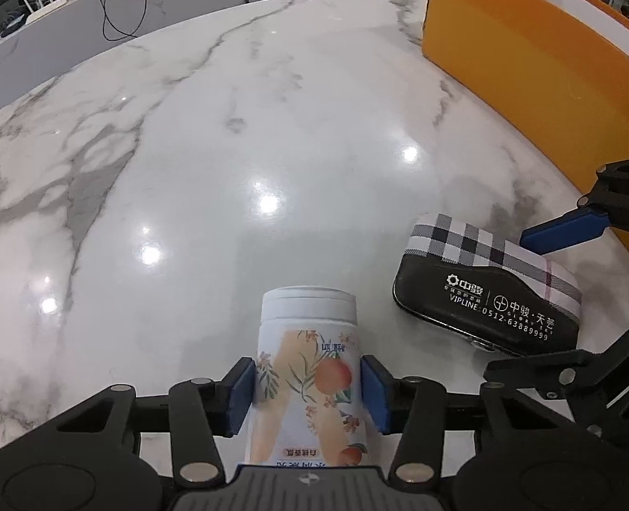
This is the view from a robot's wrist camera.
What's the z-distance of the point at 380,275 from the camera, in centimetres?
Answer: The point at 380,275 sits about 20 cm away.
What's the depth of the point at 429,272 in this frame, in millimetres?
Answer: Depth: 172 mm.
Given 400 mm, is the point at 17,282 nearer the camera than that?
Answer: Yes.
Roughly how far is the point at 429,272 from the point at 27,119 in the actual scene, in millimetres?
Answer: Somewhere around 436 mm.
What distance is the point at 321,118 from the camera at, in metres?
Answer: The camera is 0.27 m from the point at 321,118.
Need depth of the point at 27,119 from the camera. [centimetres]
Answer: It's about 30 cm away.
